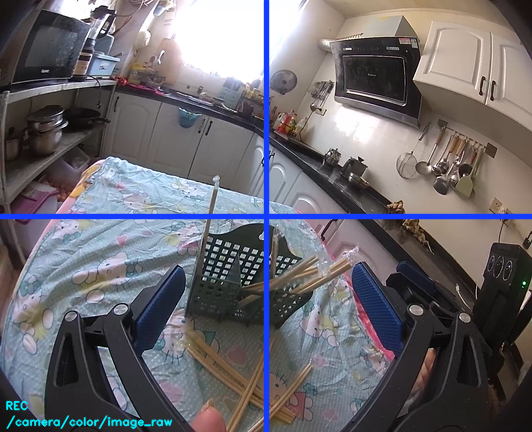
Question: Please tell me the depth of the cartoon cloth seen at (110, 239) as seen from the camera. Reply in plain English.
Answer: About 30.6 cm.

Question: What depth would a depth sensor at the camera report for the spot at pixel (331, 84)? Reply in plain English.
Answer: It's 171.0 cm away.

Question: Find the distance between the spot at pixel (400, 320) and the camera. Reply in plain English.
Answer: It's roughly 6.2 cm from the lens.

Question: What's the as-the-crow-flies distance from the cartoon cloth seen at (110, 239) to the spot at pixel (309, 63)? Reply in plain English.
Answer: Straight line: 248.7 cm.

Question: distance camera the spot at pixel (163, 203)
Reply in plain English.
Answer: The spot at pixel (163, 203) sits about 48.0 cm away.

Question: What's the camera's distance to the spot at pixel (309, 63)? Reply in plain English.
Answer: 186.4 cm, roughly.

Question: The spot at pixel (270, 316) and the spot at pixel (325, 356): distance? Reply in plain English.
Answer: That's roughly 14.3 cm.

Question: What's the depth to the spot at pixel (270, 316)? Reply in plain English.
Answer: That's 31.1 cm.

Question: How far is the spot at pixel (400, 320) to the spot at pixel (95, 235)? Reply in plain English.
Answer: About 44.6 cm apart.

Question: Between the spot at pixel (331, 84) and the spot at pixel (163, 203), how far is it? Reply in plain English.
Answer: Approximately 200.0 cm.

